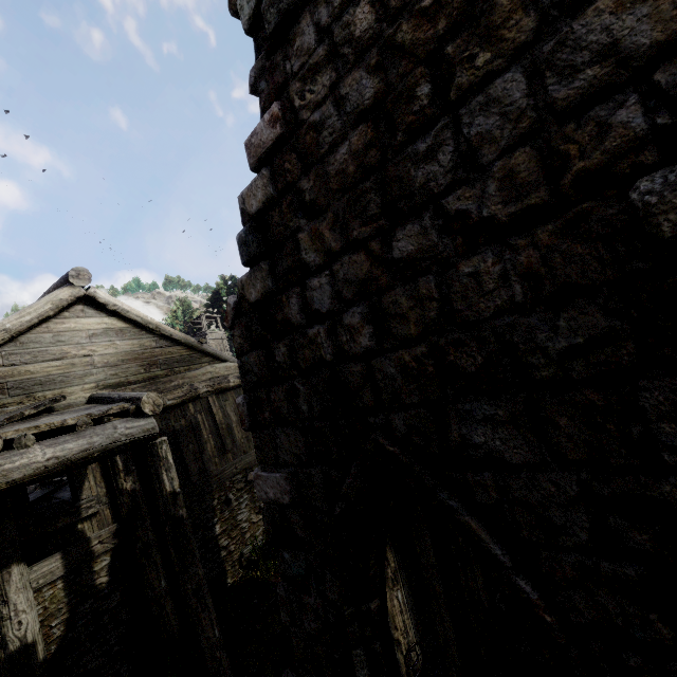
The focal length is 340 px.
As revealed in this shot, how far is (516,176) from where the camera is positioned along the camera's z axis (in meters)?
1.78

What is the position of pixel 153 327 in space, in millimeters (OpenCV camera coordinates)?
(-4912, -296, 9008)

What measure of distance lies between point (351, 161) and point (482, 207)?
1.13 meters

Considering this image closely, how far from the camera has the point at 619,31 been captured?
146 cm

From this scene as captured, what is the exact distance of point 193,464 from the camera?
29.1ft

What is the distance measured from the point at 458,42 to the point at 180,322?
183ft

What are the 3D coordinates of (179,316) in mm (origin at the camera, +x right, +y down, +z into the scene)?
(-24824, -3381, 52781)

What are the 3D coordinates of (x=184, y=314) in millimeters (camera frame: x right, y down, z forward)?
(-23857, -3689, 52469)

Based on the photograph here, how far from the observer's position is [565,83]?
1.61 m

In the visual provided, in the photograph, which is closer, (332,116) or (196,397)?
(332,116)

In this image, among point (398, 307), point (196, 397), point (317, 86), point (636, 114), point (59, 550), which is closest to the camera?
point (636, 114)

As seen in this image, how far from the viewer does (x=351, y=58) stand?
2.48 m

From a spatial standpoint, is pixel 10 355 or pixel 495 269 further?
pixel 10 355

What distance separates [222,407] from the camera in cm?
1016

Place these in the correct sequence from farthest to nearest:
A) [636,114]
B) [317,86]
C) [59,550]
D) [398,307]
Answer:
[59,550], [317,86], [398,307], [636,114]

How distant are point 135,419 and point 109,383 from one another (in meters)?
2.52

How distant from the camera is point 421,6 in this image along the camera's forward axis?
2.08m

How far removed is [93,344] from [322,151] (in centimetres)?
780

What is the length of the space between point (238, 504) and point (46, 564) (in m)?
4.32

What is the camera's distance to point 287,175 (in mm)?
3096

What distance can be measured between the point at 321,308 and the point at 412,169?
49.7 inches

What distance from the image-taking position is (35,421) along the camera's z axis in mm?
5910
